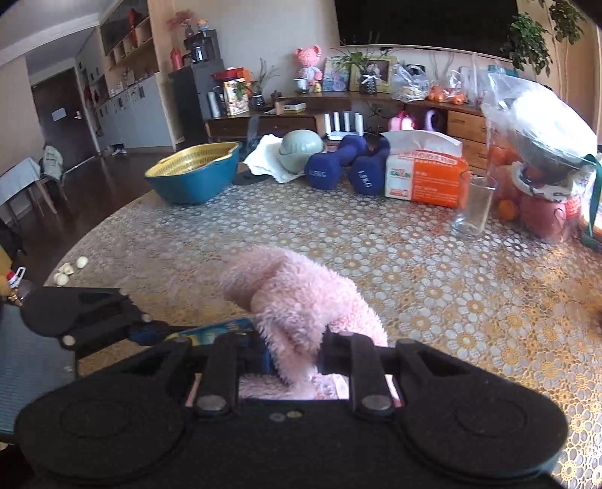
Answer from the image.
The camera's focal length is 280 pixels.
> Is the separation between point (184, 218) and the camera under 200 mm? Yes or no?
No
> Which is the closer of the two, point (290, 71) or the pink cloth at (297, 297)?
The pink cloth at (297, 297)
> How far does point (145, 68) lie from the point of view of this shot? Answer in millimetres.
2518 mm
